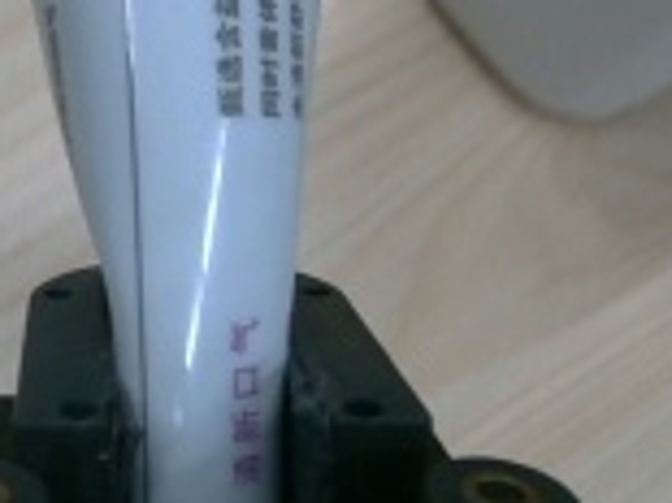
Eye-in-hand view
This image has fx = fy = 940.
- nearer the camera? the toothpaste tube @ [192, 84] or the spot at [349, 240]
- The toothpaste tube @ [192, 84].
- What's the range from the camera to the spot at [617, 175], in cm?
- About 24.2 centimeters.
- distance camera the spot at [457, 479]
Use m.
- About 0.078 meters.
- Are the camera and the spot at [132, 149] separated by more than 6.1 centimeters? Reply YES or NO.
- YES.
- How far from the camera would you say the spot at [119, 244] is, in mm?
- About 89 millimeters.
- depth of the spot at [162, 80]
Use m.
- About 0.087 meters.
